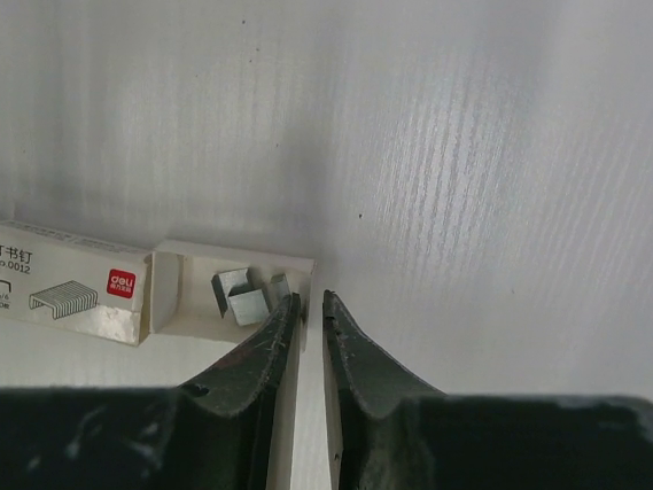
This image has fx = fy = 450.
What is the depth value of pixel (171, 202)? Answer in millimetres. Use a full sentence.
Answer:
In camera coordinates, pixel (171, 202) has a depth of 150 millimetres.
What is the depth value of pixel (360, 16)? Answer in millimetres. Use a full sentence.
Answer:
In camera coordinates, pixel (360, 16) has a depth of 131 millimetres.
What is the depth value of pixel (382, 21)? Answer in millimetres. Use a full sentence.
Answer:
In camera coordinates, pixel (382, 21) has a depth of 131 millimetres.
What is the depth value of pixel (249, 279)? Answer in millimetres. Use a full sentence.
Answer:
In camera coordinates, pixel (249, 279) has a depth of 152 millimetres.
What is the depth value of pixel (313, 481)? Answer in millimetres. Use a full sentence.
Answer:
In camera coordinates, pixel (313, 481) has a depth of 190 millimetres.
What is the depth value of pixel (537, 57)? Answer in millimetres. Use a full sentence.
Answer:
In camera coordinates, pixel (537, 57) has a depth of 134 millimetres.
